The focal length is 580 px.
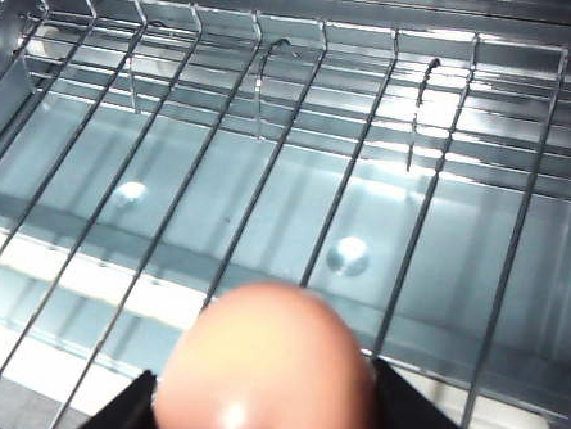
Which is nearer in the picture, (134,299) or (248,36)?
(134,299)

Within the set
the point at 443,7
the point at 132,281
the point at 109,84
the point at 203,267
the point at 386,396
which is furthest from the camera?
the point at 443,7

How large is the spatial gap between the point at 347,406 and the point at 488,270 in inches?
5.56

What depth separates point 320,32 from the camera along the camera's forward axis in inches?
10.15

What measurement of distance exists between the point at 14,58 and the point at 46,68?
2.3cm

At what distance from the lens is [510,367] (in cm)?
19.7

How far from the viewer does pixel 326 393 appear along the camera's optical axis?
0.09 m

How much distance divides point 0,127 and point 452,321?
0.751 feet

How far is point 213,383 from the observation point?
0.304 ft

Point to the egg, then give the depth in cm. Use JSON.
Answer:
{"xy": [266, 420], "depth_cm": 8.9}

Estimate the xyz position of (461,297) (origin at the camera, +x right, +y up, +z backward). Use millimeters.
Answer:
(64, -30, -214)

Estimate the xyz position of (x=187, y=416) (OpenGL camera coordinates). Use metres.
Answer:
(-0.016, -0.033, -0.092)

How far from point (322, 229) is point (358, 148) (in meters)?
0.04

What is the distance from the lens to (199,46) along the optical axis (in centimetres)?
28.5

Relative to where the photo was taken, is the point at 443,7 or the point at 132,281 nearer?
the point at 132,281

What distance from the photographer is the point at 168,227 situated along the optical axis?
0.816ft

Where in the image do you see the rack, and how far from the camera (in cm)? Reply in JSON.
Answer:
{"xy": [200, 180], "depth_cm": 26.1}

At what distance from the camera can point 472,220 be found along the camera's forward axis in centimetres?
23.1

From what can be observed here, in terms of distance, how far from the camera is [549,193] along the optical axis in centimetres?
22.8
